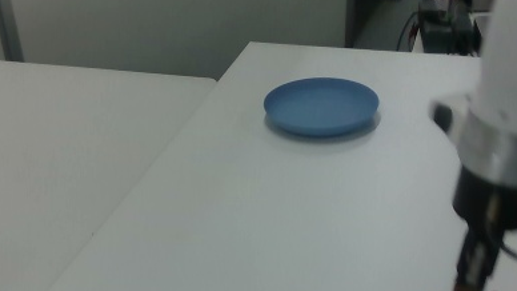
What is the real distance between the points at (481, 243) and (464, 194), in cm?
4.9
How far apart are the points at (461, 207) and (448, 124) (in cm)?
7.6
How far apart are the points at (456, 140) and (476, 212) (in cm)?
6.6
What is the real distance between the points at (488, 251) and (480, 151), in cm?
10.1
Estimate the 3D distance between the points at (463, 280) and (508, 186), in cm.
9.5
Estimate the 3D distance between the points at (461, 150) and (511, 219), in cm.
7.5
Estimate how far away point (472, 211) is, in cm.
72.5
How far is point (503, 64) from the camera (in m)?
0.633
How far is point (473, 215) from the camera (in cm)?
72.5
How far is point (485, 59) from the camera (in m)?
0.652
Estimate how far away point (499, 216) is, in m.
0.714
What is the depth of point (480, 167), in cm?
69.0
